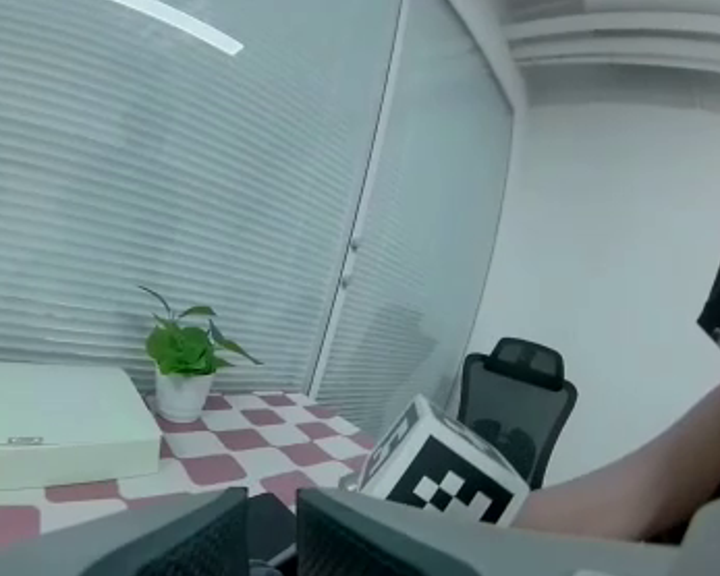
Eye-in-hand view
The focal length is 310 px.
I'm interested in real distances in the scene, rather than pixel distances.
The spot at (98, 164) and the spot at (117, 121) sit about nine centimetres from each other.
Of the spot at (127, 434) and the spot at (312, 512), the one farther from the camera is the spot at (127, 434).
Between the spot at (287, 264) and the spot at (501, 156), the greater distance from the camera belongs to the spot at (501, 156).
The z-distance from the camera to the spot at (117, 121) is forty-two centimetres.
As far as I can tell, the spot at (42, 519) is fourteen centimetres from the camera.
